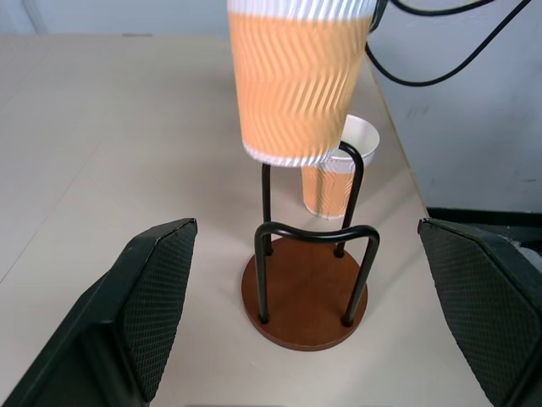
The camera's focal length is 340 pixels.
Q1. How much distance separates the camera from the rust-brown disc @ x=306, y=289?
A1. ~27.7 centimeters.

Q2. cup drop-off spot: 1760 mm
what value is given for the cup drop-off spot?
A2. 1760 mm

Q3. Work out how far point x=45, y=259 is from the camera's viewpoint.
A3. ~30.7 centimeters.

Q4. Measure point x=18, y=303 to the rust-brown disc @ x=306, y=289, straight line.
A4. ~24.3 centimeters.

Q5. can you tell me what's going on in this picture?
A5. a gripper with two black fingers is over a pale table, facing a black wire holder on a round brown base, with one orange and white ribbed cup up close and another behind it.

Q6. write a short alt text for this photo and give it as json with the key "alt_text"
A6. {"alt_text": "two orange and white ribbed paper cups and a black wire holder with a round brown base on a pale table, seen between two black gripper fingers"}

